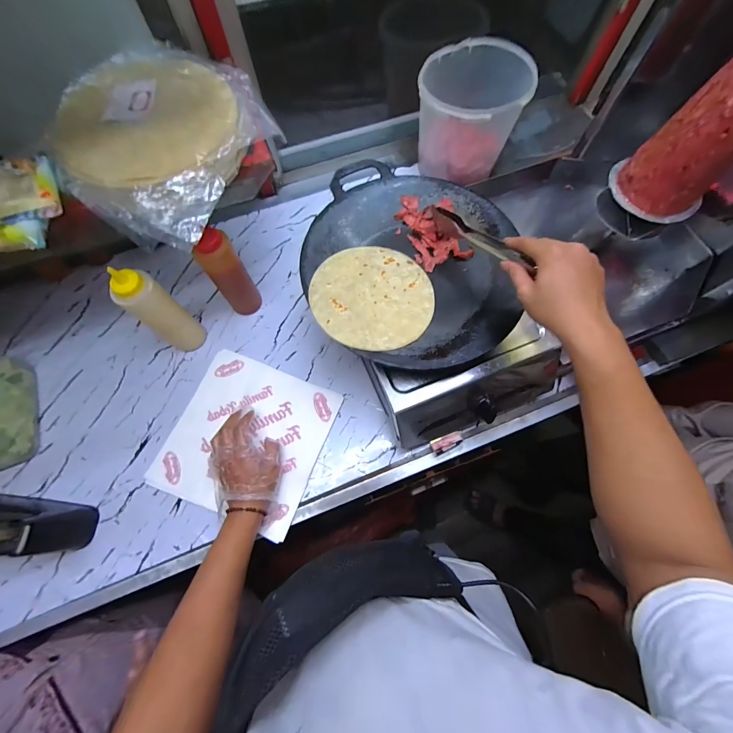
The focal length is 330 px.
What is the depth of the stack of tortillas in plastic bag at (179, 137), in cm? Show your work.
Opposite edges: (236, 67), (104, 220)
Real size ≈ 25.3 cm
Apparent size = √((236 − 104)² + (220 − 67)²) = 202 px
Depth = focal length × real size / apparent size = 330 × 25.3 / 202 = 41.3 cm
